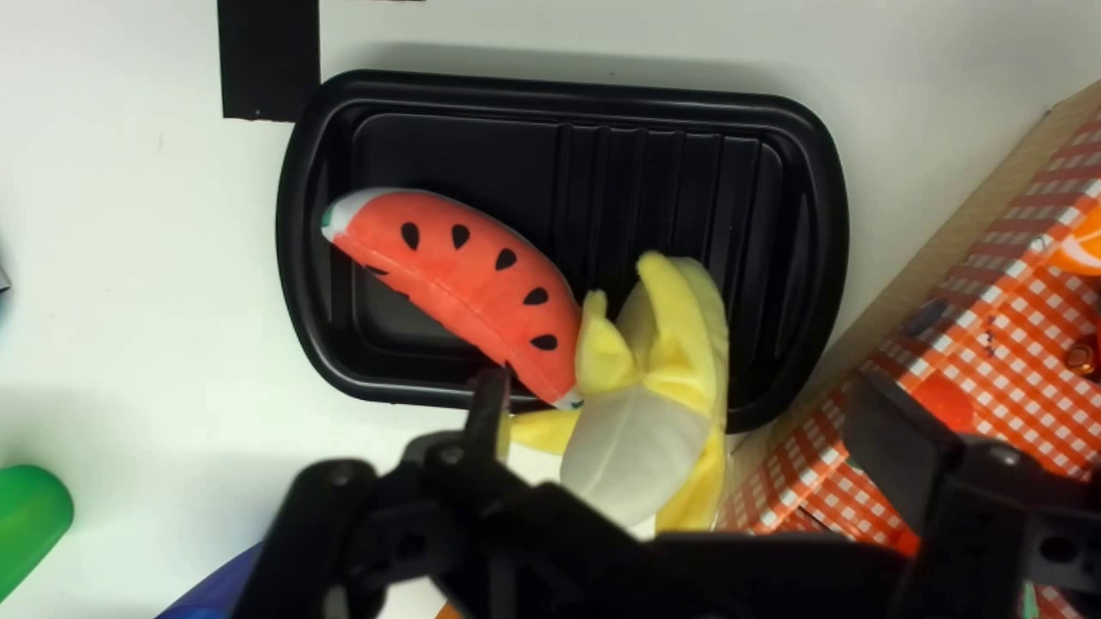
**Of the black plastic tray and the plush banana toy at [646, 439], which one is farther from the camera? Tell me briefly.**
The black plastic tray is deeper.

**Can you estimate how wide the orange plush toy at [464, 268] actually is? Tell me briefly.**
I'd estimate 5.3 cm.

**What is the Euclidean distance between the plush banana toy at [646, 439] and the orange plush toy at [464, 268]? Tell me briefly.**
~10.5 cm

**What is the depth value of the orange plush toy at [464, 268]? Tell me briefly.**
Roughly 27.3 cm from the viewpoint.

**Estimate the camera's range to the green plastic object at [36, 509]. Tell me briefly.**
It's about 34.9 cm away.

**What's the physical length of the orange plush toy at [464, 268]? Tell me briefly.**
Somewhere around 11.8 cm.

